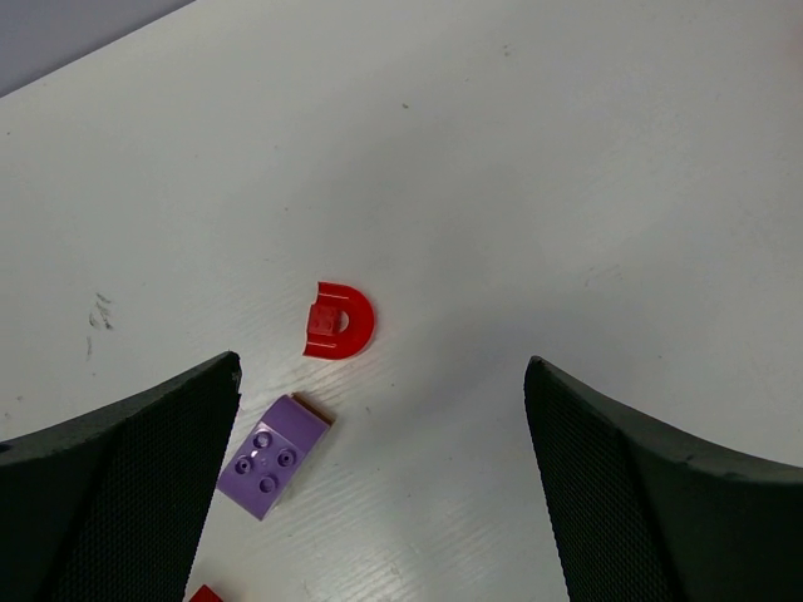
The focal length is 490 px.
<question>In normalised coordinates running from -1 at the left edge to +1 at the right edge, is the purple lego at (272, 455)'s horizontal coordinate positive or negative?</question>
<answer>Negative</answer>
<question>Where should a robot be, right or left of the purple lego at (272, 455), to push it away from the side edge of the picture it's nearest?</question>
<answer>Left</answer>
<question>Reading the image line by line, starting at the top like a page of text, which of the red half-round lego at (339, 321) or the purple lego at (272, 455) comes earlier?</question>
<answer>The red half-round lego</answer>
